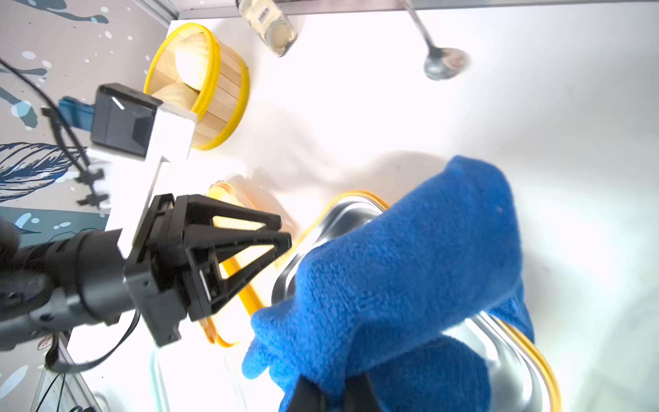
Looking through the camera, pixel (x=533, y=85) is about 8.2 in away.
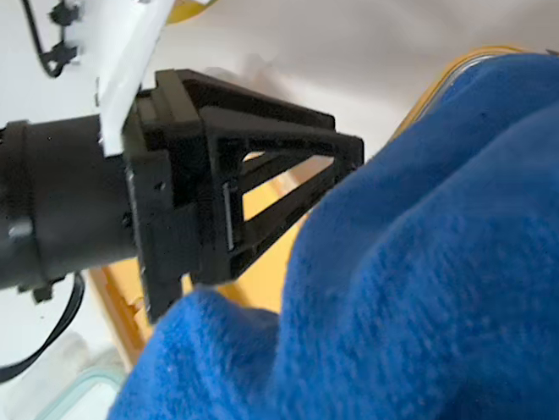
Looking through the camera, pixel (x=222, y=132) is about 8.6 in away.
